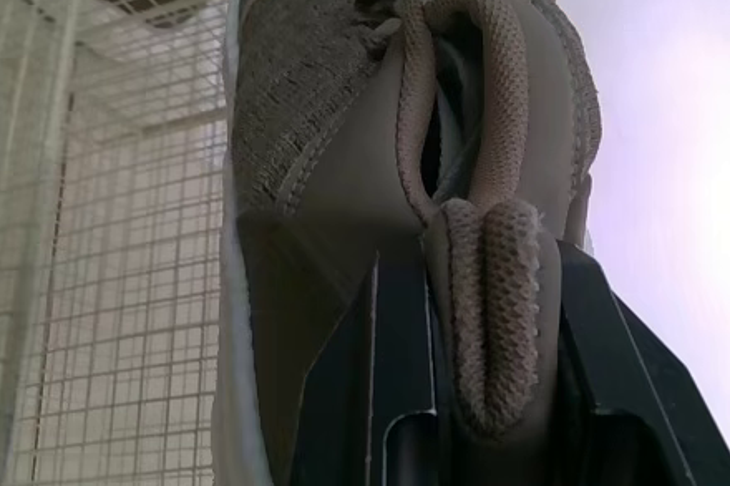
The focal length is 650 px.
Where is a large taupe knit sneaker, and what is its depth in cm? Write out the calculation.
Location: (408, 78)
Edge pixels: (227, 205), (584, 220)
Size in the image = sqrt((584 - 227)**2 + (220 - 205)**2) = 357 px
Real size ~ 6.1 cm
Depth = focal length * real size / size in the image = 650 * 6.1 / 357 = 11.1 cm
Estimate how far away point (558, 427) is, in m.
0.066
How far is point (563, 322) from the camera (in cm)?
7.0
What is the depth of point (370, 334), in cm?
6.6
